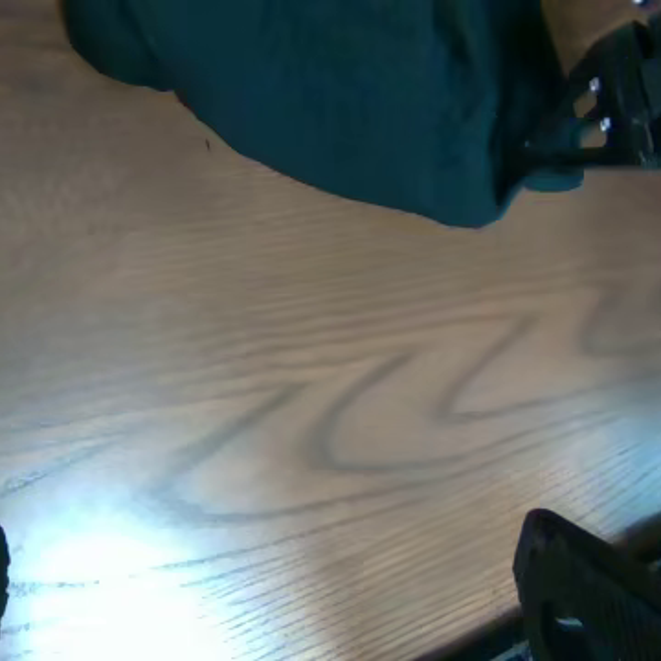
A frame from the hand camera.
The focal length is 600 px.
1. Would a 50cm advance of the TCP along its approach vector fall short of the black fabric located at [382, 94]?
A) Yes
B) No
B
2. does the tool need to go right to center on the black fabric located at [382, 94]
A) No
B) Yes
B
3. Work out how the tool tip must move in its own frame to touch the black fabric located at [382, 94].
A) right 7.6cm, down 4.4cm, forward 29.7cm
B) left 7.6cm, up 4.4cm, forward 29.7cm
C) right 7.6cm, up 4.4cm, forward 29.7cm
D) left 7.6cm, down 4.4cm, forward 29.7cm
C
